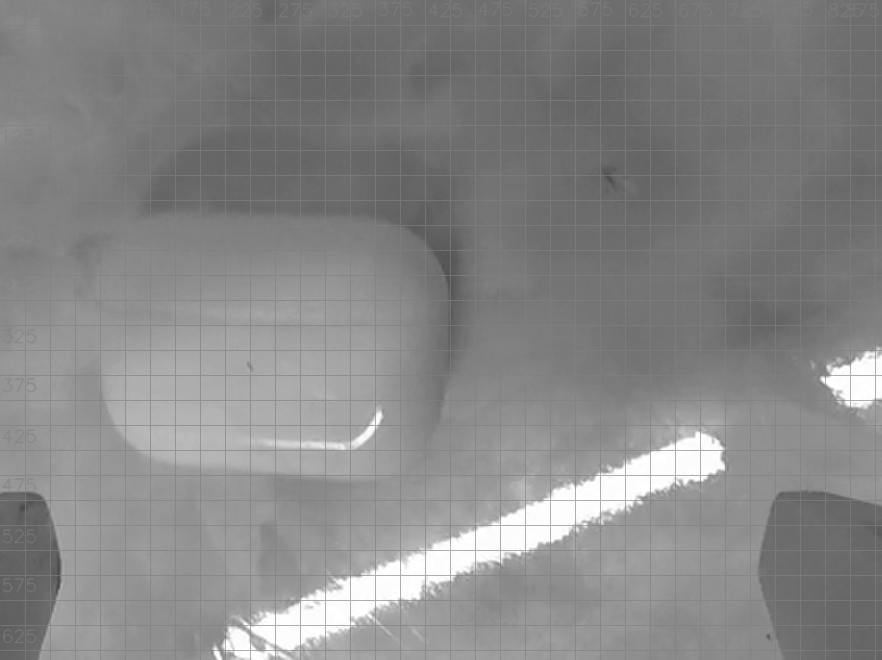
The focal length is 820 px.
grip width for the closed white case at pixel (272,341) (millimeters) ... 62
